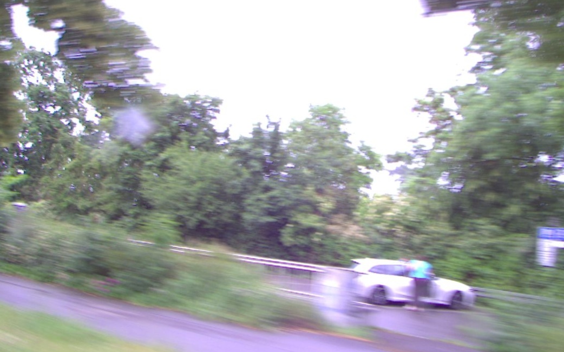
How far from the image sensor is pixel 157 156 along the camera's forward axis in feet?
103

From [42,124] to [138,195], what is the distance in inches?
538

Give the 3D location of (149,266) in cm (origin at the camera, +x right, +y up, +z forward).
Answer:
(-250, -165, 1004)

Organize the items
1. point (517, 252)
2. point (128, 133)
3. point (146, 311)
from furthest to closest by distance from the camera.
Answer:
1. point (128, 133)
2. point (517, 252)
3. point (146, 311)

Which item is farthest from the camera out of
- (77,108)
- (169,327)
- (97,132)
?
(77,108)

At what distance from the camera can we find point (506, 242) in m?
21.1

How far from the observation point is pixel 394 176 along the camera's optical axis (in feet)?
144

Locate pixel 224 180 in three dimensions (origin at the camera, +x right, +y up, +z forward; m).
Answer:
(-2.92, -0.28, 27.41)

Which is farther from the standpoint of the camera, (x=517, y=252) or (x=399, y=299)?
(x=517, y=252)

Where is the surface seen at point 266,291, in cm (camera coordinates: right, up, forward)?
(-26, -185, 877)

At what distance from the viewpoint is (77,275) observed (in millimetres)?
11184

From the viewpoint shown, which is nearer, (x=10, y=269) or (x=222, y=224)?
(x=10, y=269)

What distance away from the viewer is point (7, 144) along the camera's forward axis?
42.8 feet

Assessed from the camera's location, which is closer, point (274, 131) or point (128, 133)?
point (274, 131)

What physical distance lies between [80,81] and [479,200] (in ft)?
66.0

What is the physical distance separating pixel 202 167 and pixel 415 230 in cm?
1106

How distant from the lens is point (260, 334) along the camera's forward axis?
8.00 m

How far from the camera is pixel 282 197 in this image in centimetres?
2475

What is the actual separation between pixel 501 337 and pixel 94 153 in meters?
30.0

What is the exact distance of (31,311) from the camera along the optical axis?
6994mm

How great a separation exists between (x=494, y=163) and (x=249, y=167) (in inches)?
440

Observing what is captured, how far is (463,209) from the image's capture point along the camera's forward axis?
24.0 meters

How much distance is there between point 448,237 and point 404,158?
17255 millimetres
